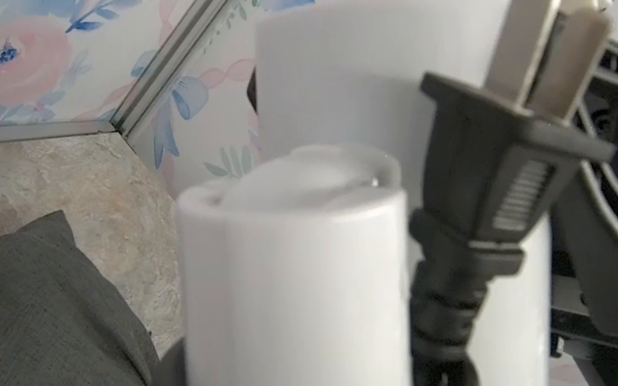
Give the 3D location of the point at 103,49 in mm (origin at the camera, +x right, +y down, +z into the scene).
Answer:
(-271, -178, 680)

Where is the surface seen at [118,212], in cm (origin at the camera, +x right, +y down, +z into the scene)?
(-23.7, 2.1, 66.1)

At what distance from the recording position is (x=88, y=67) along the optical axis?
68.5 cm

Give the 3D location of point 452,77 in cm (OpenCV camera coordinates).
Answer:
(2.4, -1.8, 8.8)

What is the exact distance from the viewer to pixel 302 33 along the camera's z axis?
10.1 cm

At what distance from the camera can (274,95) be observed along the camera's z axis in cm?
10.9

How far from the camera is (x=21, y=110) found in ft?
2.133

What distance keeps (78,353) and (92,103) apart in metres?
0.436

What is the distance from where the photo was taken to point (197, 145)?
812mm

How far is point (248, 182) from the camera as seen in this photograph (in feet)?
0.249

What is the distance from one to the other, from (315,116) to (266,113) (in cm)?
1.4

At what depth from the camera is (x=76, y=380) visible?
0.406 metres

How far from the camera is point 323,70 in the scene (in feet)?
0.326

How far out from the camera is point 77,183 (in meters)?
0.640
